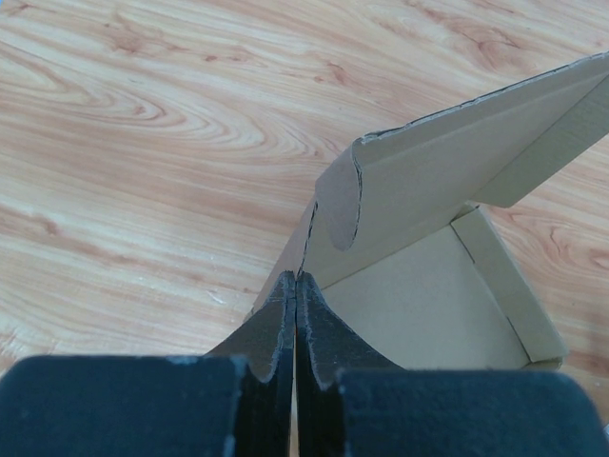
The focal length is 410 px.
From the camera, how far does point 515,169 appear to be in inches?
10.48

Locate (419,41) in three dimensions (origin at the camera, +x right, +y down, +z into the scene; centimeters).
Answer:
(11.2, -18.3, 40.3)

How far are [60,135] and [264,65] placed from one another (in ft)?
0.58

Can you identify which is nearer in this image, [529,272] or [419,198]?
[419,198]

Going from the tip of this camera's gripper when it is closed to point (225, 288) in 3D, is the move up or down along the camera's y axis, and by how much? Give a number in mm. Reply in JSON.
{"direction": "down", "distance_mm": 25}

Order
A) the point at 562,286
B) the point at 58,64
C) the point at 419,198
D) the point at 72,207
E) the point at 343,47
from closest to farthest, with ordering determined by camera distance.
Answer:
the point at 419,198 < the point at 72,207 < the point at 58,64 < the point at 562,286 < the point at 343,47

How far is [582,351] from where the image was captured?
33.9 cm

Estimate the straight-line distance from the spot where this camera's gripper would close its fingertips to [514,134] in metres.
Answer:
0.14

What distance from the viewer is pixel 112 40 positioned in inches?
13.60

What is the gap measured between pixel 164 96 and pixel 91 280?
0.16 metres

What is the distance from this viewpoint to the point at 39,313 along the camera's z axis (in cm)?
27.6

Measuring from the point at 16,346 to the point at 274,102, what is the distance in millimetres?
265

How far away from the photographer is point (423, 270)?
32.8 cm

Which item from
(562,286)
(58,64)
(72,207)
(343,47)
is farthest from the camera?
(343,47)

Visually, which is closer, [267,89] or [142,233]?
[142,233]

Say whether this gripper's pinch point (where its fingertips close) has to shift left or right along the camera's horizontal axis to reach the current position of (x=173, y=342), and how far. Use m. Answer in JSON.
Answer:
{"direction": "left", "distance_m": 0.089}

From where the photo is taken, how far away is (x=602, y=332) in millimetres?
347

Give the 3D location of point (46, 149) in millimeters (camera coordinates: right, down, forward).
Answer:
(-197, -61, 309)

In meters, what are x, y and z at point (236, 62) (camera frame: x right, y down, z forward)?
(-0.060, -0.146, 0.360)

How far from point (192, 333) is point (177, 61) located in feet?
0.75

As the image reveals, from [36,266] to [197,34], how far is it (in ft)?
0.76

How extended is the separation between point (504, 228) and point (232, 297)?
0.787 ft

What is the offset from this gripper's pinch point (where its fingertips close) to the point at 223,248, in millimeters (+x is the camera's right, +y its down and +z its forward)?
(-58, -3, 162)

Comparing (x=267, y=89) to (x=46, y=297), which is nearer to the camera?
(x=46, y=297)

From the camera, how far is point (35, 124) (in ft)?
1.03

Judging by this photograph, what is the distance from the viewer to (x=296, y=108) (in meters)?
0.36

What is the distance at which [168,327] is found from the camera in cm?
28.9
